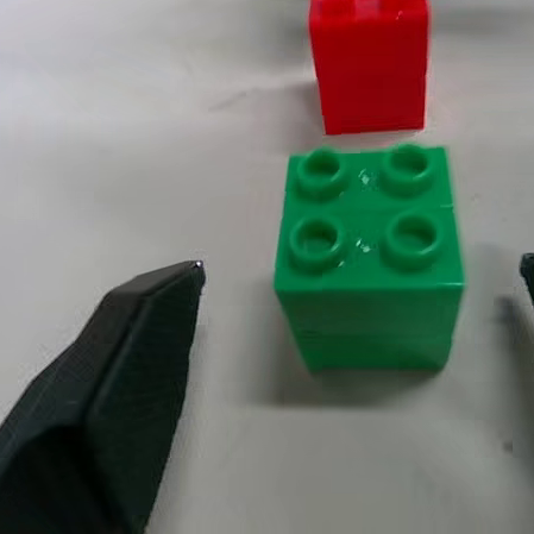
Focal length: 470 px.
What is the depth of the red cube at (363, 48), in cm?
12.3
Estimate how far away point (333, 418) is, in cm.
9.8
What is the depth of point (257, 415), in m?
0.099
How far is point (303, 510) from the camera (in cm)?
8.8
